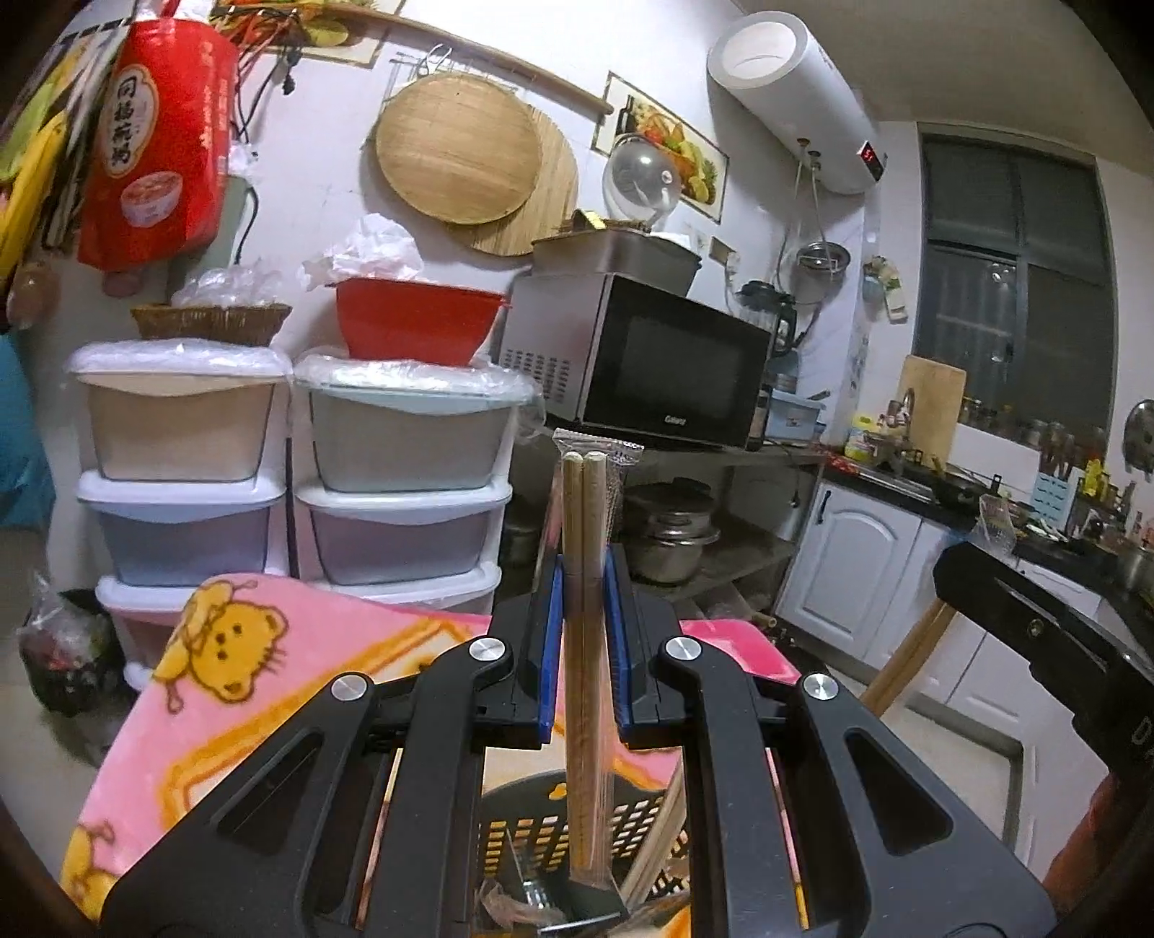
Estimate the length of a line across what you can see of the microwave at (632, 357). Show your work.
Real size: about 55.0 cm
Opposite edges: (503, 335), (761, 380)
Size in pixels = sqrt((761 - 503)^2 + (380 - 335)^2) = 262 px
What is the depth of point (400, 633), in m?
0.48
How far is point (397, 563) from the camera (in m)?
0.64
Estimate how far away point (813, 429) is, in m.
1.42
